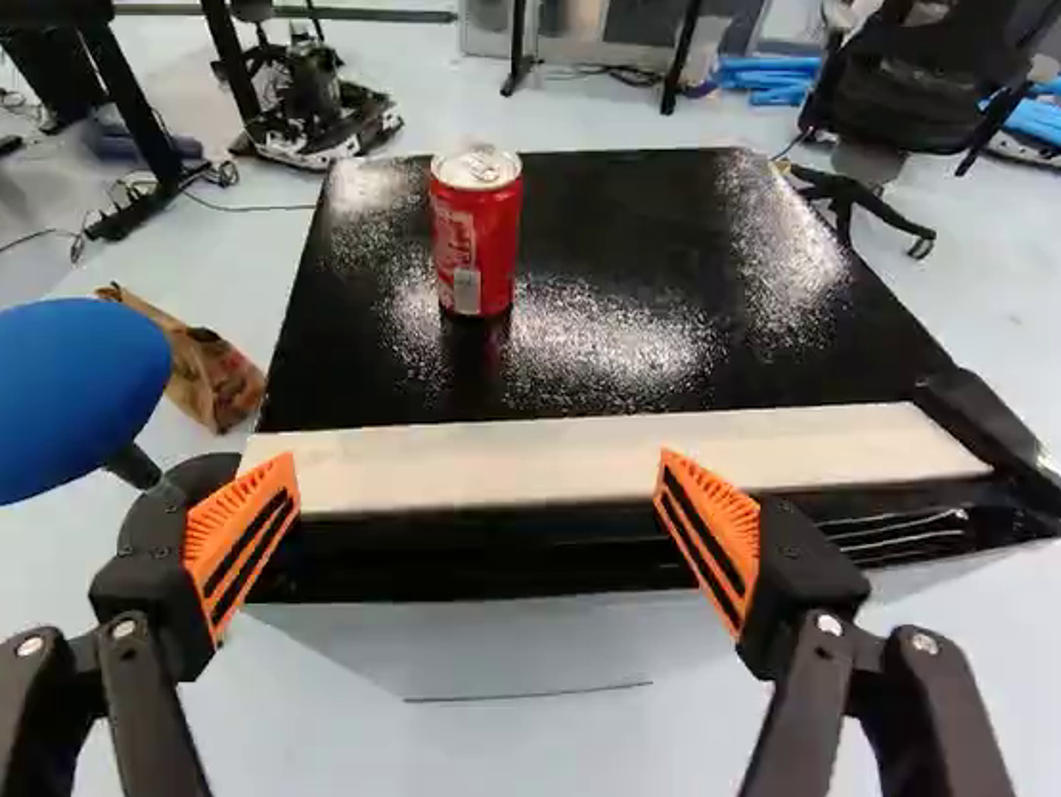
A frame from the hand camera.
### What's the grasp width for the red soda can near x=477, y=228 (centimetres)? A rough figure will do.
6 cm

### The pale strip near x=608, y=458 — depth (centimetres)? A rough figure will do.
26 cm

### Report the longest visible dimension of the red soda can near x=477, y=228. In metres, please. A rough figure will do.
0.11 m

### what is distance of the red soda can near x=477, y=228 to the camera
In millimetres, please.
277 mm

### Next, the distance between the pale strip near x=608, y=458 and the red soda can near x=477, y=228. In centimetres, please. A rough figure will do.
16 cm

